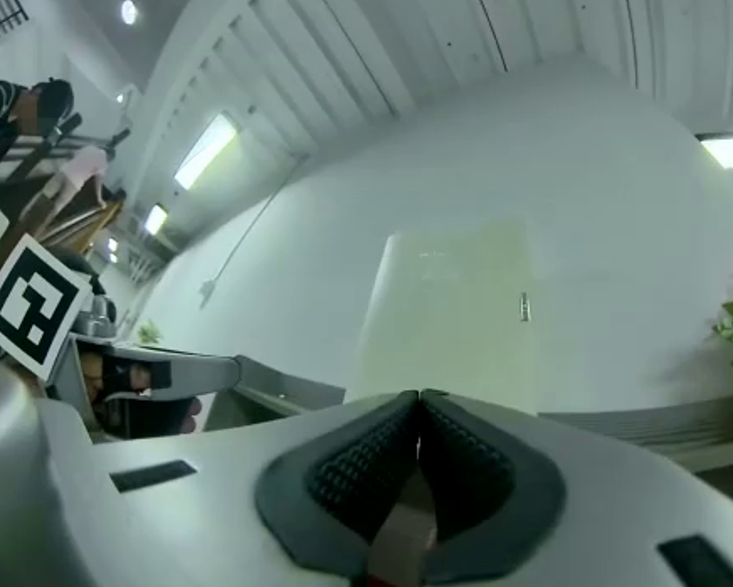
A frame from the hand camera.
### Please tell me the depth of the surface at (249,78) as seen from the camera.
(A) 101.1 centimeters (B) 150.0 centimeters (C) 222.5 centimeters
(B) 150.0 centimeters

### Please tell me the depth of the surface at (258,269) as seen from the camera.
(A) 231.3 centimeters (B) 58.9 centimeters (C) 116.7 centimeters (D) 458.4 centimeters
(C) 116.7 centimeters

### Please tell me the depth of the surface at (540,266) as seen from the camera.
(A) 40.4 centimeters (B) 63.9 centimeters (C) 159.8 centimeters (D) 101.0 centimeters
(A) 40.4 centimeters

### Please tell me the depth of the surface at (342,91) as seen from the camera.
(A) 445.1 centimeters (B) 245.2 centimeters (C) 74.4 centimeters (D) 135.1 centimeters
(D) 135.1 centimeters

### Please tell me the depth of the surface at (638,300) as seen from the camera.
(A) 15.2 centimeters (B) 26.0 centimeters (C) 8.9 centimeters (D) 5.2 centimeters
(B) 26.0 centimeters

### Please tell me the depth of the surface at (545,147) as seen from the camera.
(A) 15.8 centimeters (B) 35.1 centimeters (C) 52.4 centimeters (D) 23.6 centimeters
(C) 52.4 centimeters

